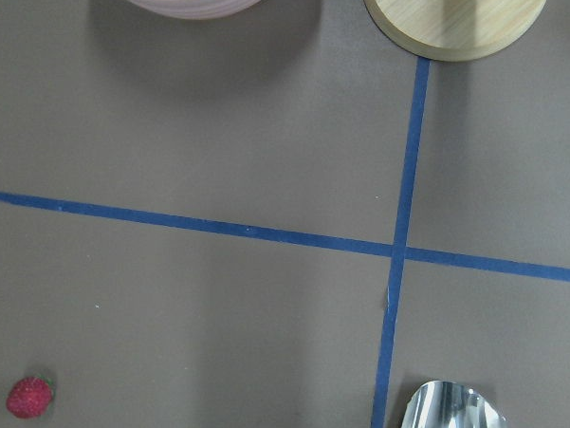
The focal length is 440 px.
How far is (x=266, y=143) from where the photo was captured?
0.363 metres

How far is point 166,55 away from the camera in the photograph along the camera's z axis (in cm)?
37.7

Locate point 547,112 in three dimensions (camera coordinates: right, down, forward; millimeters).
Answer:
(206, -80, 340)

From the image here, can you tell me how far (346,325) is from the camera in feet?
1.142

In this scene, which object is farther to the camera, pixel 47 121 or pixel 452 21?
pixel 47 121

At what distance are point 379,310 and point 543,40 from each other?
25.0 centimetres

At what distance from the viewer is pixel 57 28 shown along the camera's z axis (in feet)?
1.279

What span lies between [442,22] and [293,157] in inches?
6.16

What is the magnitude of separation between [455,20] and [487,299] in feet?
0.717

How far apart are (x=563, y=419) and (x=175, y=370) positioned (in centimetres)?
30.4

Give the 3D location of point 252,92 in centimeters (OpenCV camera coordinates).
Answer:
(-2.7, -10.1, 36.7)

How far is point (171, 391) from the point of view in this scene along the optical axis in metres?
0.361

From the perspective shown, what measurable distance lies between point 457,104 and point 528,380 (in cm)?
22.0

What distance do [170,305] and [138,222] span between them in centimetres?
7.4

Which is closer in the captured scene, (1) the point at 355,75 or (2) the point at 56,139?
(1) the point at 355,75

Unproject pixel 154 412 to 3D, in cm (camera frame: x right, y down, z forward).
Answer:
(-10.8, 16.3, 36.2)

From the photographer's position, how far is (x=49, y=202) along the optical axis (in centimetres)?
38.2

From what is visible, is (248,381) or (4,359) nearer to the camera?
(248,381)

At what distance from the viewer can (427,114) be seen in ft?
1.148

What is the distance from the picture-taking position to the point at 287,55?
0.365m

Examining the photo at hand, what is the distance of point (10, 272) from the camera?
0.382m
